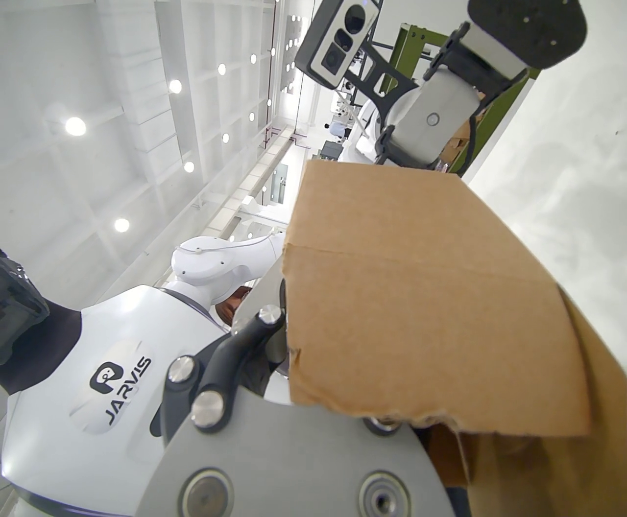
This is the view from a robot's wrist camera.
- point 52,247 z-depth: 10.9 ft.
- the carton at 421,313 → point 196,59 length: 19.6 ft.
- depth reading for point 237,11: 15.7 ft.
